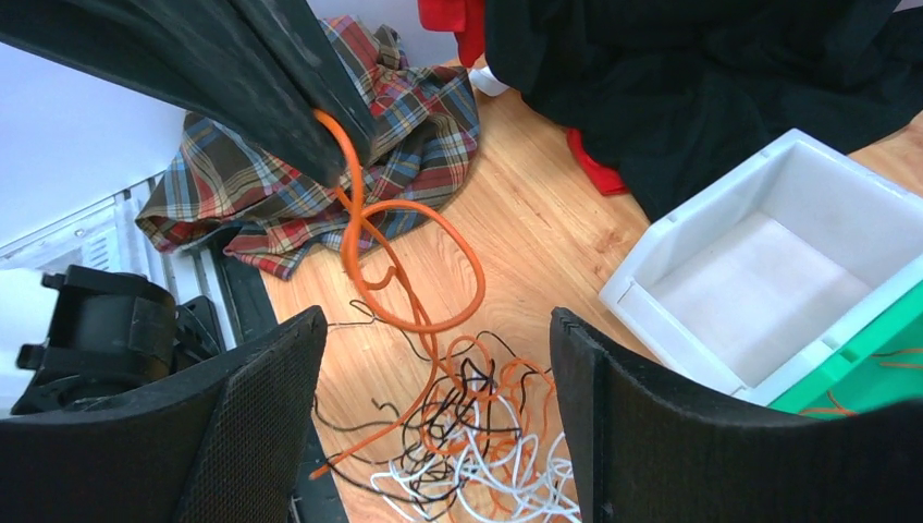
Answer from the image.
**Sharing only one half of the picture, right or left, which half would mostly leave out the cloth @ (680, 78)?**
left

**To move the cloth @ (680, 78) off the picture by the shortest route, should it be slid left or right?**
right

